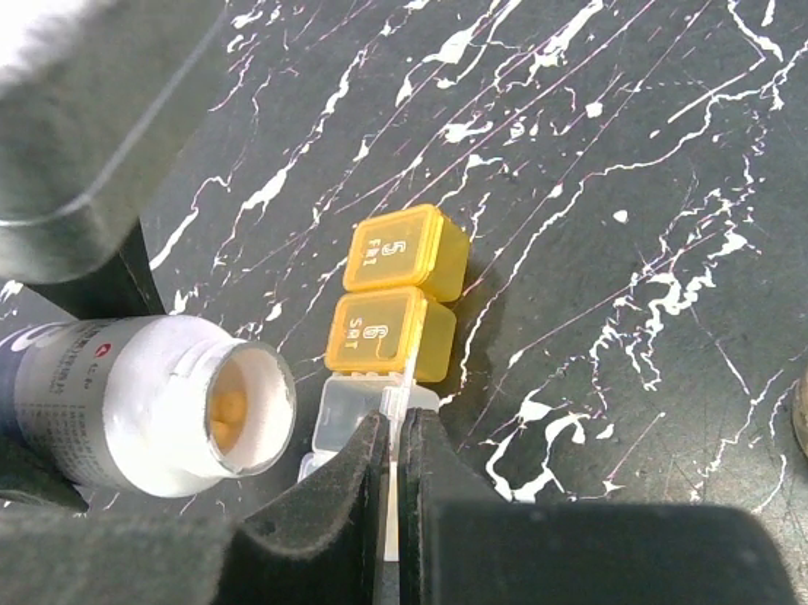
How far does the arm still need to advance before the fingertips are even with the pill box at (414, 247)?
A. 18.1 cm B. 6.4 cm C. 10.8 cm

B

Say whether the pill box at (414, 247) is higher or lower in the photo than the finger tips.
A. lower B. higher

B

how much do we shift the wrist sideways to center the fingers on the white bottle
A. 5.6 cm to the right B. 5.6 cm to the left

B

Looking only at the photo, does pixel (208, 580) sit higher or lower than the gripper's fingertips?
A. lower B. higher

A

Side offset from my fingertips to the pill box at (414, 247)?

0.4 cm to the right

